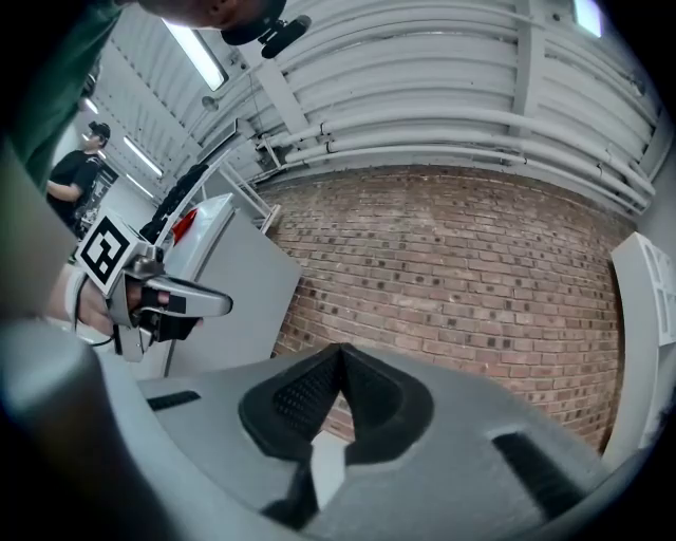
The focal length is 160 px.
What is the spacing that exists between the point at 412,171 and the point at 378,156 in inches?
13.52

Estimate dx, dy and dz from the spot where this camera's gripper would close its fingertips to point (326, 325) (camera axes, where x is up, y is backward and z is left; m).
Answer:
(-0.255, -0.665, 0.064)

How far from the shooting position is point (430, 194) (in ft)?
2.977

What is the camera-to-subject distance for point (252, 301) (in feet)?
1.973

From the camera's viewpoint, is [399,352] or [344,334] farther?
[344,334]

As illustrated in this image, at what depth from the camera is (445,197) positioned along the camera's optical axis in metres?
0.864

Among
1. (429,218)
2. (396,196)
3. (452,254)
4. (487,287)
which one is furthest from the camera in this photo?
(396,196)

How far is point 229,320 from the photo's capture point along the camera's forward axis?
50.5 cm

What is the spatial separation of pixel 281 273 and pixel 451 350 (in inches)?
32.94

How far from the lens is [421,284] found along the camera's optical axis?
0.702m

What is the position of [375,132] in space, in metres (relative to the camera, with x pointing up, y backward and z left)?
(1.028, -1.005, -0.268)

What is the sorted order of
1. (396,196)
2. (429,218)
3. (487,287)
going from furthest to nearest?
(396,196), (429,218), (487,287)

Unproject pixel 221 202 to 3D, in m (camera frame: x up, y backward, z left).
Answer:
(0.211, -0.439, 0.402)

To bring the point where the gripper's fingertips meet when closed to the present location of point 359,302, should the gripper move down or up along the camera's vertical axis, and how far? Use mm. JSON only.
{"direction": "down", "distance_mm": 133}

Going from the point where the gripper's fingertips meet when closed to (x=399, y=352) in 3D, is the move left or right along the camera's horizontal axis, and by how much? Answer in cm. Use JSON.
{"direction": "right", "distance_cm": 26.0}

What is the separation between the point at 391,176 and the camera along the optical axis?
1.103 m

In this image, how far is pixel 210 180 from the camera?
81.6 cm

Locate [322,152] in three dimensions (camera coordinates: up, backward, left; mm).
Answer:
(944, -1165, 153)

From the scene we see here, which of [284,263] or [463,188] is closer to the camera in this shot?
[284,263]

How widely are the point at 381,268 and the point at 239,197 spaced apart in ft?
3.678

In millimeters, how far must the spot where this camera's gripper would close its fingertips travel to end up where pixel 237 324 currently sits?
613

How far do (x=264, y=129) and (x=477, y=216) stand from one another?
2218 millimetres

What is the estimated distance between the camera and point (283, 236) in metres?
1.190

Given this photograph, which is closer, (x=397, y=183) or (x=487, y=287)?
(x=487, y=287)

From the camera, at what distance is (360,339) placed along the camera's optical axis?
68.9 centimetres

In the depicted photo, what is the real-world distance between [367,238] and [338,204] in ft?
1.329

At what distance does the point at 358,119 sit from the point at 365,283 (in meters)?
1.106
